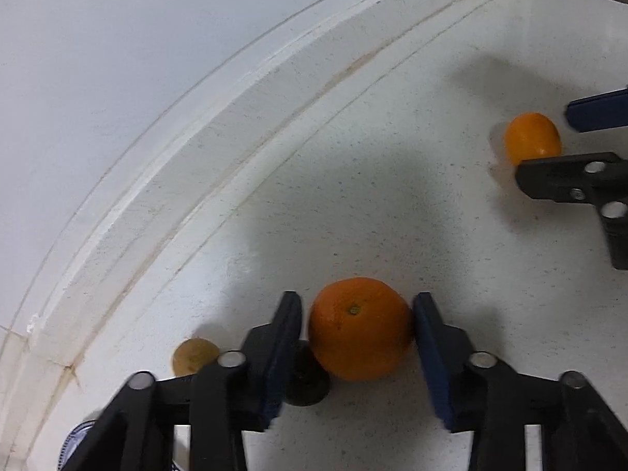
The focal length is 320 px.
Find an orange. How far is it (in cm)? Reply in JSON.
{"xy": [361, 334], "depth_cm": 10.0}
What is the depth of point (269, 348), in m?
0.085
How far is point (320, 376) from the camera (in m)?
0.111
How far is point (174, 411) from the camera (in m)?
0.063
